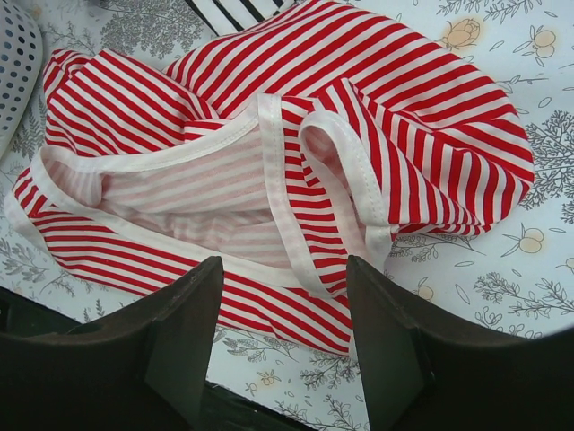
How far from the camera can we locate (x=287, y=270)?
253mm

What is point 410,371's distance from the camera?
0.072 meters

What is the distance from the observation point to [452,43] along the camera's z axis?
22.2 cm

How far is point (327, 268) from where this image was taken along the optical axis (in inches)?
7.80

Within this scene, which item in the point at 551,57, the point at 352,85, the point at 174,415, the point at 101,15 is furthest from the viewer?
the point at 101,15

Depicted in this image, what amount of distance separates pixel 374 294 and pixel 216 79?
19.1 cm

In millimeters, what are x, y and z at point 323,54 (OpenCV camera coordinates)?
(22, -99, 210)

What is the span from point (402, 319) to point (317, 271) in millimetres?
118

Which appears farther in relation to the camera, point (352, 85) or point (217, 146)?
point (217, 146)

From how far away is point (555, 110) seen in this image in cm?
20.1

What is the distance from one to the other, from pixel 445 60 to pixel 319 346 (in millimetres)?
187

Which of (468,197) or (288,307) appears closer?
(468,197)

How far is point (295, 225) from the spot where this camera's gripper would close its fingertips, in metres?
0.055

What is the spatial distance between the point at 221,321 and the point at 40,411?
0.230 m

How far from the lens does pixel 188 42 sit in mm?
300

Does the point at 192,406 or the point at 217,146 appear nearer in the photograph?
the point at 192,406

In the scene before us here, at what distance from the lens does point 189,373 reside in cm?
9.9

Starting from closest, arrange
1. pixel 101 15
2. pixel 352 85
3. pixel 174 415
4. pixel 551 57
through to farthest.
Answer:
pixel 174 415 < pixel 352 85 < pixel 551 57 < pixel 101 15

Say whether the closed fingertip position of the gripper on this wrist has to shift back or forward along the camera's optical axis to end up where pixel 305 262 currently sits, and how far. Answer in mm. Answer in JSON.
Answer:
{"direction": "forward", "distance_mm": 48}

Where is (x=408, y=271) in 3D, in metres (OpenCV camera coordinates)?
(0.079, 0.034, 0.229)

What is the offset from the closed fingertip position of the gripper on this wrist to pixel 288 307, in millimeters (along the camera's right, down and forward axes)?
(2, 42, 95)

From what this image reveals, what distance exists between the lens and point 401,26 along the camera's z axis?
0.646 feet

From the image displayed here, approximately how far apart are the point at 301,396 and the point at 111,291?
0.197 meters

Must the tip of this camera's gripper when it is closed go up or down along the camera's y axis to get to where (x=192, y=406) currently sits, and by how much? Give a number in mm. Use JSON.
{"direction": "down", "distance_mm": 36}

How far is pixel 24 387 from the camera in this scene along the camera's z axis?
42 mm

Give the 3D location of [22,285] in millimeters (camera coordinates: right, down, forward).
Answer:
(-283, 71, 372)

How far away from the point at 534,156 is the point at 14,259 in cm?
48.1
